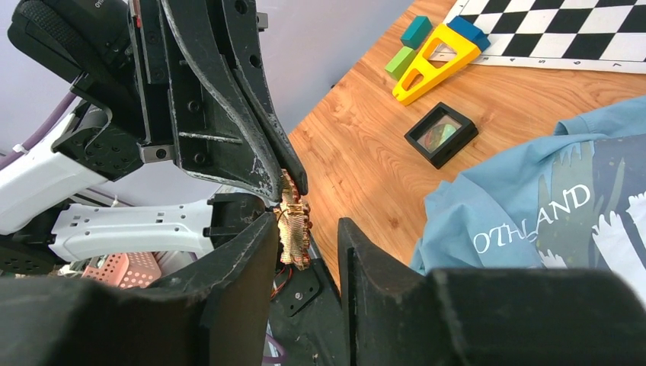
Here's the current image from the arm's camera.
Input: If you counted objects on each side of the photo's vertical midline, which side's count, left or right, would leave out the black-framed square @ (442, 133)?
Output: left
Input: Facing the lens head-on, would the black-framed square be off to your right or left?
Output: left
